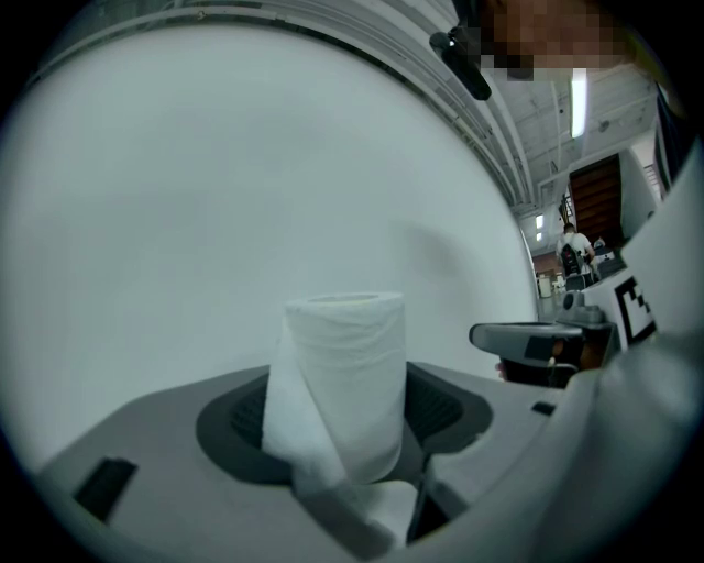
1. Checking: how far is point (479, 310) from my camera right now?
roughly 342 millimetres
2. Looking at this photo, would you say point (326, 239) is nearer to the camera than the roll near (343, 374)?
no
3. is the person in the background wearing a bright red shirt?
no, the person in the background is wearing a white shirt.
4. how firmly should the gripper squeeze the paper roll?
gently, so it doesn't crush
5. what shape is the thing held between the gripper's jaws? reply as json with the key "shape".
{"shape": "cylinder"}
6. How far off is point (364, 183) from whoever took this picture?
roughly 214 millimetres
